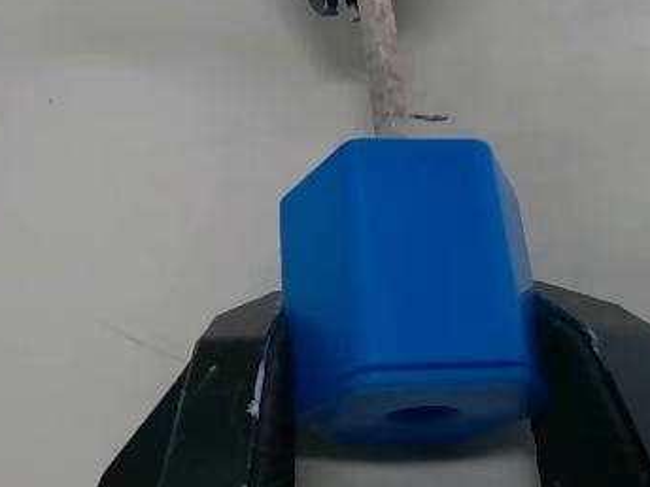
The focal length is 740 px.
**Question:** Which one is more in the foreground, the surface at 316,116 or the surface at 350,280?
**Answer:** The surface at 350,280.

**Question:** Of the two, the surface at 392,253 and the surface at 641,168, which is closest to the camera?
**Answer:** The surface at 392,253.

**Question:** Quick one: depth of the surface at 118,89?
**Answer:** Approx. 0.126 meters.

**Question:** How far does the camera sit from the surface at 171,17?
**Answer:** Approx. 0.134 meters.

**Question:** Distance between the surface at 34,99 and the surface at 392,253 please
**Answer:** Approx. 0.078 meters.

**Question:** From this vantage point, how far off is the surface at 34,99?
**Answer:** Approx. 0.125 meters.

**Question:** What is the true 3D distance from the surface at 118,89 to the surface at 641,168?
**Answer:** Approx. 0.087 meters.

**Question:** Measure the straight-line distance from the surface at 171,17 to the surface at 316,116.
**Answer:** Approx. 0.035 meters.

